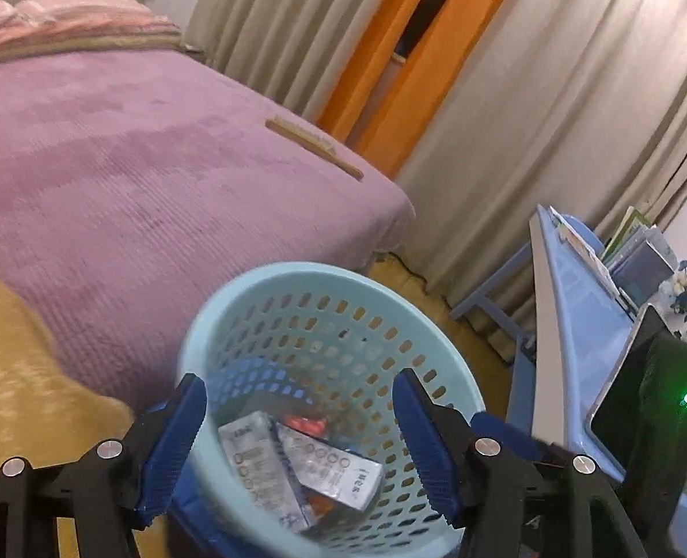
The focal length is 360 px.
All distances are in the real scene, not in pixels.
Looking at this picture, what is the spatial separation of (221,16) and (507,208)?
208.3cm

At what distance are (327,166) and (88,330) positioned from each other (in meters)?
0.796

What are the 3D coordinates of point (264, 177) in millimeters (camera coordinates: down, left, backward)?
(-231, 174, -763)

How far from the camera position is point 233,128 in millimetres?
891

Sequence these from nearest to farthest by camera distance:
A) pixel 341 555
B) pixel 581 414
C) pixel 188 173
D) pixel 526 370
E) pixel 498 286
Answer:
pixel 341 555
pixel 581 414
pixel 188 173
pixel 526 370
pixel 498 286

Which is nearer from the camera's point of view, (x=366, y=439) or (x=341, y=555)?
(x=341, y=555)

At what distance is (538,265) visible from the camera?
2.957 ft

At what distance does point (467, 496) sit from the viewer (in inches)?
2.59

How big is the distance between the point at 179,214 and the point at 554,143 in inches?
60.12

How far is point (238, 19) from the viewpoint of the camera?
1706mm

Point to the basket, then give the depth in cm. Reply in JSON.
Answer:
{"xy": [243, 311], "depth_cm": 28.0}

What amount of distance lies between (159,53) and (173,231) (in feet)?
4.367

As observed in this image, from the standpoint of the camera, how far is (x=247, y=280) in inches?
10.70

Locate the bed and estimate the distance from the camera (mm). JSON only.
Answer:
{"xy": [99, 167], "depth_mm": 524}

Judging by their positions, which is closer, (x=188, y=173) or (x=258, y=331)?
(x=258, y=331)

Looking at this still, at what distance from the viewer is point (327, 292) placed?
343 mm

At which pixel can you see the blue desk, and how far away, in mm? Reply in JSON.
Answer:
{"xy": [572, 299], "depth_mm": 638}

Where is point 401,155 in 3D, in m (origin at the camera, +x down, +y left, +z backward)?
(-0.607, -0.295, -1.670)

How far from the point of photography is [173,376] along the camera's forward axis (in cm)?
40.4

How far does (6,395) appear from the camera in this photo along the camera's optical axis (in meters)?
0.102
